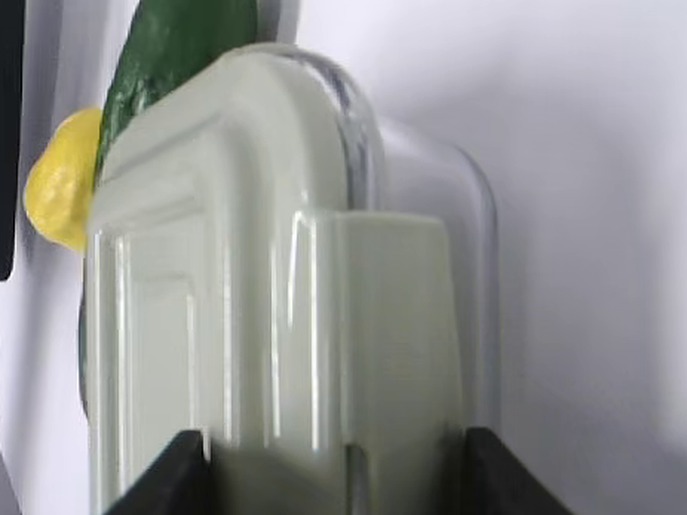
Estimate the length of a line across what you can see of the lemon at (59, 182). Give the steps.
Real size ≈ 4.9 cm
Opposite edges: (52, 240), (67, 118)
Size in pixels = √((67 - 52)² + (240 - 118)²) = 123 px
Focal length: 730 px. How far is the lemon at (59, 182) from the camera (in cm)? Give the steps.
Depth = focal length · real size / size in pixels = 730 · 4.9 / 123 = 29.1 cm
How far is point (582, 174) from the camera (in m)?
0.131
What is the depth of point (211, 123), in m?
0.118
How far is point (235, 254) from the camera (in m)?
0.105
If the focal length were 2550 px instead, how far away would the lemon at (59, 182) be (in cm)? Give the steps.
Depth = focal length · real size / size in pixels = 2550 · 4.9 / 123 = 101.6 cm
